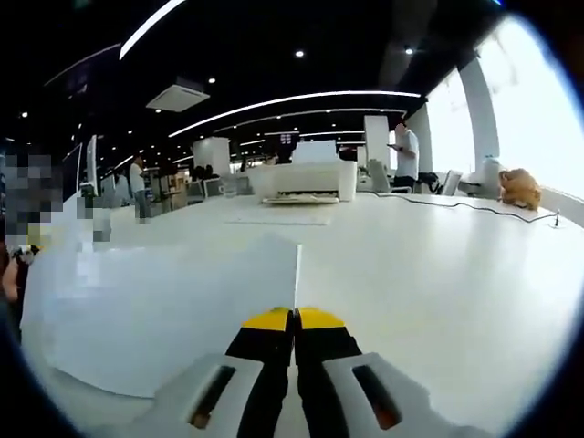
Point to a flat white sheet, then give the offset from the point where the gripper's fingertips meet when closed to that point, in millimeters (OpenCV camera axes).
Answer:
[278, 219], offset (-45, -61, 359)

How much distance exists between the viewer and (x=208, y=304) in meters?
0.17

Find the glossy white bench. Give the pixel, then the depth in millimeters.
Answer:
(438, 274), 174 millimeters

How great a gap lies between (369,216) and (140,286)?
0.49 m

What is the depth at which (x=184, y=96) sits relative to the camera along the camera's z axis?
2.38 meters

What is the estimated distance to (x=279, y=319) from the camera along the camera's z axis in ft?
0.29

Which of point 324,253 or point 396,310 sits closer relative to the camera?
point 396,310

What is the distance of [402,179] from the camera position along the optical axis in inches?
88.08

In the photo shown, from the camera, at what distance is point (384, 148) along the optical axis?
15.371ft

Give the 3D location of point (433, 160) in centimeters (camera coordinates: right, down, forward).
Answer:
(294.9, -128.1, 306.8)

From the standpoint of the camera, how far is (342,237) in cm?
32.9

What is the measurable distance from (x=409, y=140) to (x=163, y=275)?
277.8 cm

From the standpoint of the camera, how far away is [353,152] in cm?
498.7

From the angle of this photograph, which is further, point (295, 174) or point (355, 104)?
point (355, 104)

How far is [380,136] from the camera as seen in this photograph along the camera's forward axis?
4.65 m

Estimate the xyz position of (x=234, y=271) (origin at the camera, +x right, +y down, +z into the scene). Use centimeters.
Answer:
(-7.4, 6.4, 23.4)

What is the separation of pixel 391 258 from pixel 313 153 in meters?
0.81

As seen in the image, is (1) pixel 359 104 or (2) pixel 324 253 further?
(1) pixel 359 104

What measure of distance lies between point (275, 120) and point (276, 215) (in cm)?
558.8
